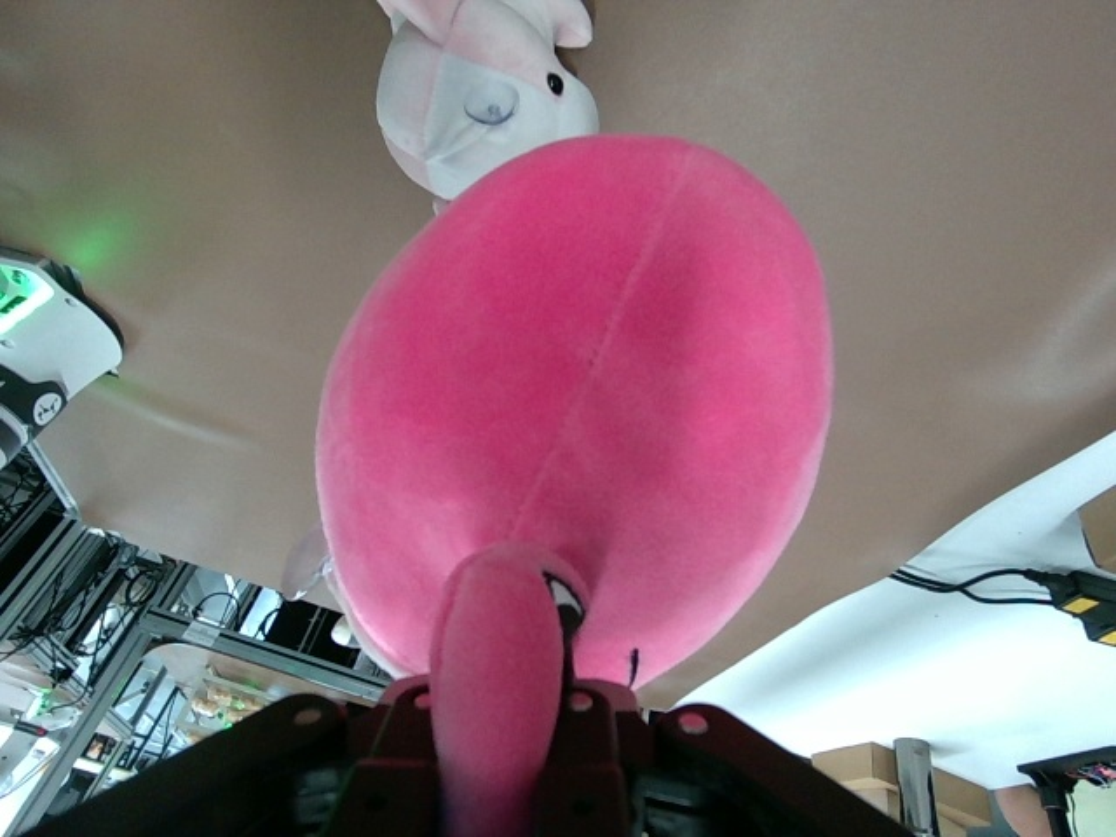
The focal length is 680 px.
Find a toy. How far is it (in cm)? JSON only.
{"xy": [475, 91], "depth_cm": 31.8}
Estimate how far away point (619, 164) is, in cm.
15.9
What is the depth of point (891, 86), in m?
0.407
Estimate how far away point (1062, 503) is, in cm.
67.5
